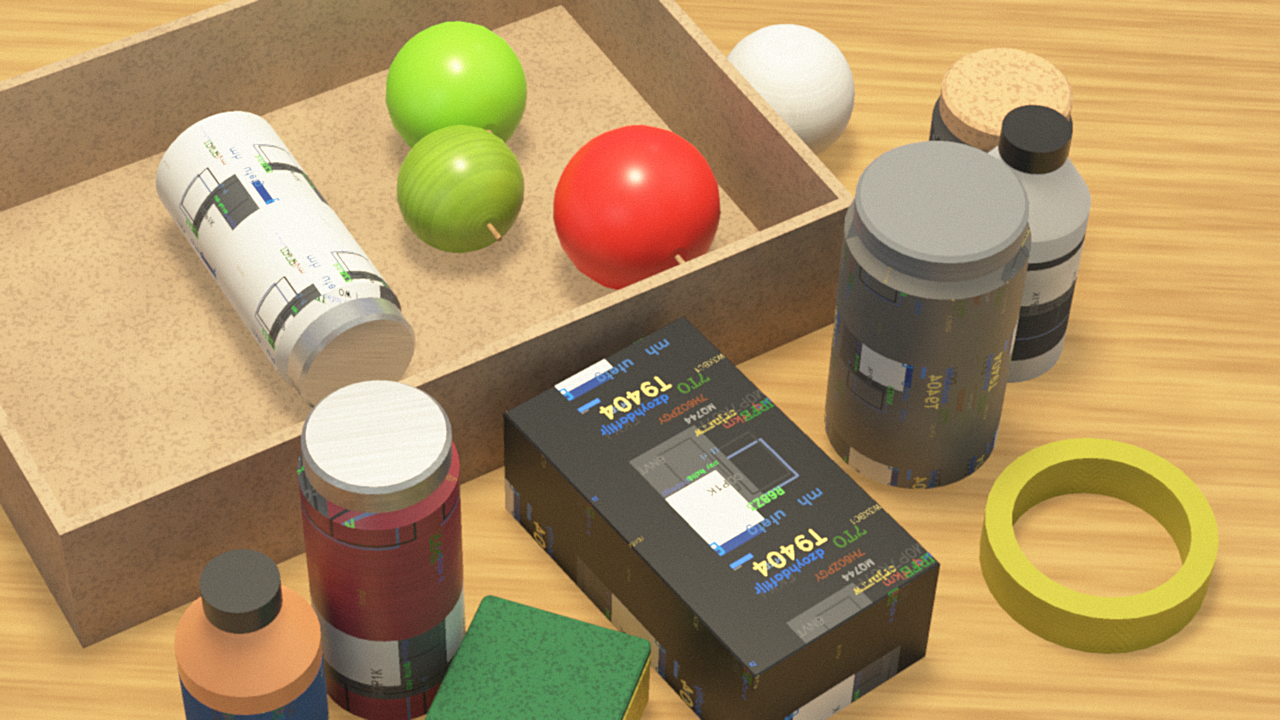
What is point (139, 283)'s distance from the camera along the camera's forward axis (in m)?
1.309

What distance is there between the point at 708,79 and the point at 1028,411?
21.8cm

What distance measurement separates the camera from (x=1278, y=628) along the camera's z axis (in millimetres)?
1193

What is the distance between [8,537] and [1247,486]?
540 mm

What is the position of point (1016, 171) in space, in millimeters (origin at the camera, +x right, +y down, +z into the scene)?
(161, -81, 1210)

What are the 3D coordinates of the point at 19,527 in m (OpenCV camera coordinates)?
(-0.263, 0.071, 1.200)

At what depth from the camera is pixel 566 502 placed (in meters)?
1.167

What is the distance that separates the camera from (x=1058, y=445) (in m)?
1.227

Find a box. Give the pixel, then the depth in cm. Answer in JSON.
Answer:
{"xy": [717, 533], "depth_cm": 113.9}

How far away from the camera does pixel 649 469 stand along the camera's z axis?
45.69 inches

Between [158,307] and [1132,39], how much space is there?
20.26 inches

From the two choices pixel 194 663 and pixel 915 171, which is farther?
pixel 915 171

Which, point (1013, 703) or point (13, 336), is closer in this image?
point (1013, 703)

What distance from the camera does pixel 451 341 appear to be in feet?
4.230

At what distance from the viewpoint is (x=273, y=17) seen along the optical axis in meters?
1.349

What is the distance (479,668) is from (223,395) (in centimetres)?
21.6

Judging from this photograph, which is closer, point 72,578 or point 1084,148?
point 72,578

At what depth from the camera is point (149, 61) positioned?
1326 millimetres
